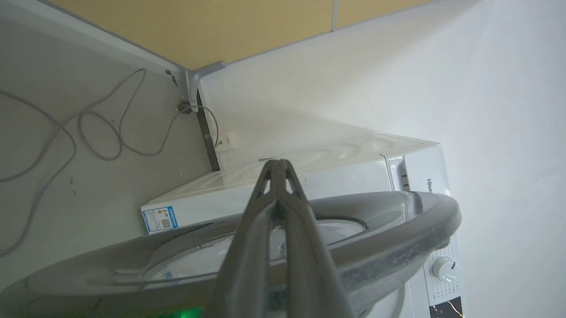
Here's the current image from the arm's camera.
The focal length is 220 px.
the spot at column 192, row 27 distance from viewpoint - 0.659 metres
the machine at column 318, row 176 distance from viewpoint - 0.555 metres
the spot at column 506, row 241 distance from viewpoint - 0.834 metres
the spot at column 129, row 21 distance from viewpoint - 0.580 metres
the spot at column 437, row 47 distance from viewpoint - 0.838 metres
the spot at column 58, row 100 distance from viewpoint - 0.509 metres
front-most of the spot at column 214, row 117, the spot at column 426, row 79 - The spot at column 426, row 79
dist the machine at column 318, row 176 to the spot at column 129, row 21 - 0.670 metres
